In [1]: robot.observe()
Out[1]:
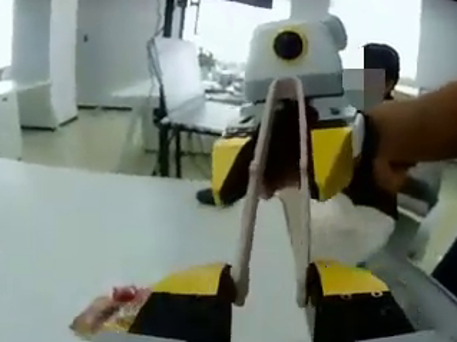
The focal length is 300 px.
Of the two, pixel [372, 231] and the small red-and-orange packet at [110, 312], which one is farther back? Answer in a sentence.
Of pixel [372, 231] and the small red-and-orange packet at [110, 312], the more remote from the camera is pixel [372, 231].
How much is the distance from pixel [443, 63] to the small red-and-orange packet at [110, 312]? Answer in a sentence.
The Euclidean distance from pixel [443, 63] to the small red-and-orange packet at [110, 312] measures 5.44 m.
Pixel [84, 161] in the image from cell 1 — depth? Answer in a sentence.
Measured from the camera, pixel [84, 161] in the image from cell 1 is 2.78 m away.
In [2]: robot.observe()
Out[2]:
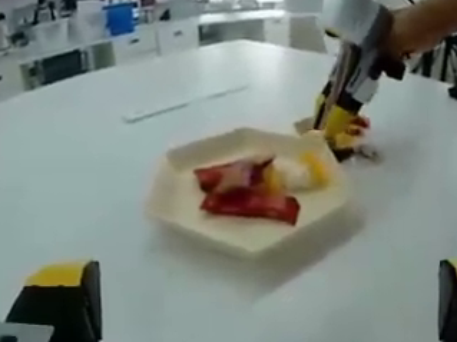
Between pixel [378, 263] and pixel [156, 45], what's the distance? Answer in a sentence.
Measured point to point, pixel [378, 263] and pixel [156, 45] are 2.59 m apart.
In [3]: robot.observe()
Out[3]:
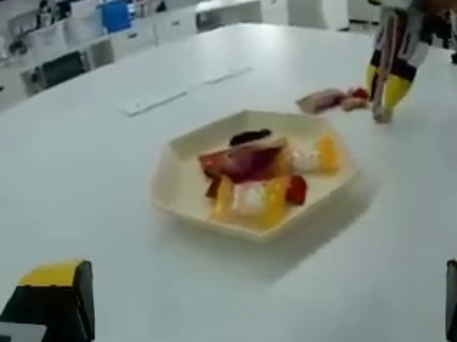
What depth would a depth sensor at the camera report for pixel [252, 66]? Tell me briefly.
The camera sees pixel [252, 66] at a depth of 0.68 m.
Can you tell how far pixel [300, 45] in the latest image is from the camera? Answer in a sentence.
Relative to the camera, pixel [300, 45] in the latest image sits at a depth of 0.80 m.
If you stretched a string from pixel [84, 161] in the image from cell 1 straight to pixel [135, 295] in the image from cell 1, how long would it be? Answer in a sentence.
The distance of pixel [84, 161] in the image from cell 1 from pixel [135, 295] in the image from cell 1 is about 2.69 m.
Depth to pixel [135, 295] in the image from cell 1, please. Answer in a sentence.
The z-distance from the camera to pixel [135, 295] in the image from cell 1 is 0.43 m.
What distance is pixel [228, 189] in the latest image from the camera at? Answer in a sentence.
From the lens, pixel [228, 189] in the latest image is about 0.28 m away.
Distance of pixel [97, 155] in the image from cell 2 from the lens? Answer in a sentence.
The distance from the camera to pixel [97, 155] in the image from cell 2 is 0.45 m.
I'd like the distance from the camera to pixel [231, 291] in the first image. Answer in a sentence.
The distance from the camera to pixel [231, 291] in the first image is 0.10 m.
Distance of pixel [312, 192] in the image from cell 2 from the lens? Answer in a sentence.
The distance from the camera to pixel [312, 192] in the image from cell 2 is 0.32 m.
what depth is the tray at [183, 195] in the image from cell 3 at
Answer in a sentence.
Measured from the camera, the tray at [183, 195] in the image from cell 3 is 0.32 m away.
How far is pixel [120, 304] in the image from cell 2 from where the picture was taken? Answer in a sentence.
The z-distance from the camera to pixel [120, 304] in the image from cell 2 is 0.22 m.
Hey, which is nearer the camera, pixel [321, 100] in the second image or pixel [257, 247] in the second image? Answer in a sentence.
Pixel [321, 100] in the second image and pixel [257, 247] in the second image differ in depth, and the closer of them is pixel [257, 247] in the second image.
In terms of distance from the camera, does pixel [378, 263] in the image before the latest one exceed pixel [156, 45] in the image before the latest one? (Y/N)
N.
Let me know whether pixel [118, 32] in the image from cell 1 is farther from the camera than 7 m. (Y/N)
N.
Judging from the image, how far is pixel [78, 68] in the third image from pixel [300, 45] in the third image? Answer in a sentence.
distance from pixel [78, 68] in the third image to pixel [300, 45] in the third image is roughly 2.79 m
